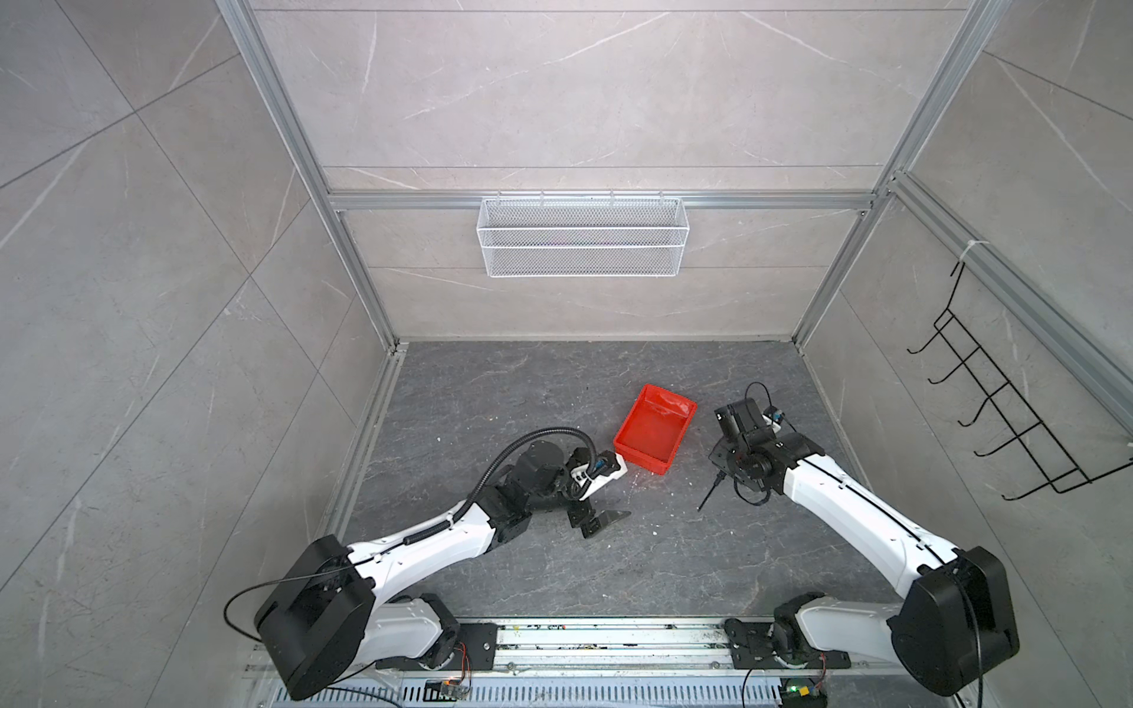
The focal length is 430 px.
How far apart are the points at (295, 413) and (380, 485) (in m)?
0.231
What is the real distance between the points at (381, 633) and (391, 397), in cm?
68.9
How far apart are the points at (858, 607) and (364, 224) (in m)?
1.169
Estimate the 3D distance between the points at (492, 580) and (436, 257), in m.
0.751
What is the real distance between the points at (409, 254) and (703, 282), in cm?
74.7
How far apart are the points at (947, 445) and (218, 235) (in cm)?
131.5
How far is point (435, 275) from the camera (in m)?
1.107
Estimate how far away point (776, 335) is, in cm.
126.9
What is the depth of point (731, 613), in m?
0.791
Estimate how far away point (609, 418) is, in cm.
106.7
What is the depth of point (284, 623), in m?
0.430
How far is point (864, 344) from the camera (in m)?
1.025
